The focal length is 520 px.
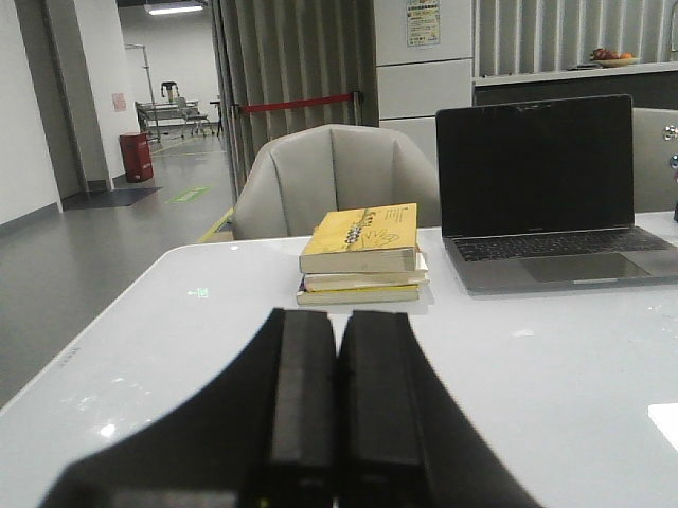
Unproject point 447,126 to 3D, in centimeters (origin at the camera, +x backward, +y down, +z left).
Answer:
(-82.4, -16.5, -17.0)

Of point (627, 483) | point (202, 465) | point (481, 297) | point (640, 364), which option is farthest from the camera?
point (481, 297)

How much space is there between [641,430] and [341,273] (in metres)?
0.357

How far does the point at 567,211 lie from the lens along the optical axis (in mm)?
837

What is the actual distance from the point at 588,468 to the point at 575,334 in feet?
0.642

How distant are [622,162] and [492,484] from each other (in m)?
0.877

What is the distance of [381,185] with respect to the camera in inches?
47.87

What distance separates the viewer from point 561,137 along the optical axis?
0.821 metres

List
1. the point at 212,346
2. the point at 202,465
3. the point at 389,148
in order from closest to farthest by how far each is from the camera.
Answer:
the point at 202,465 < the point at 212,346 < the point at 389,148

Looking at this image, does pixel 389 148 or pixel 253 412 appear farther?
pixel 389 148

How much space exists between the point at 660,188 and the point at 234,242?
0.838m

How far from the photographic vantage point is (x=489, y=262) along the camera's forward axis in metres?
0.724

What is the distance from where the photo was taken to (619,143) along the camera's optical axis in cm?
81.9

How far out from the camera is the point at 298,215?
1216 millimetres

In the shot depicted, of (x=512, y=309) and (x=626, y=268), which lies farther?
(x=626, y=268)

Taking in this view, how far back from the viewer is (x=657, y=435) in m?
0.389

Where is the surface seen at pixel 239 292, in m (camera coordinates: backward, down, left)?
(-0.726, 0.087, 0.140)

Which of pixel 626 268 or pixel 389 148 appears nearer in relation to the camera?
pixel 626 268

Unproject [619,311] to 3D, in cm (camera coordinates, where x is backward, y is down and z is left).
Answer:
(-57.6, 8.9, -30.7)

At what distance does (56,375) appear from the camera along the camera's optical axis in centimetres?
55.1

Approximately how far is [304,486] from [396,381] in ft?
0.079

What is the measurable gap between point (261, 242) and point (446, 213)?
0.334 meters

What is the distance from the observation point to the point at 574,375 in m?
0.471
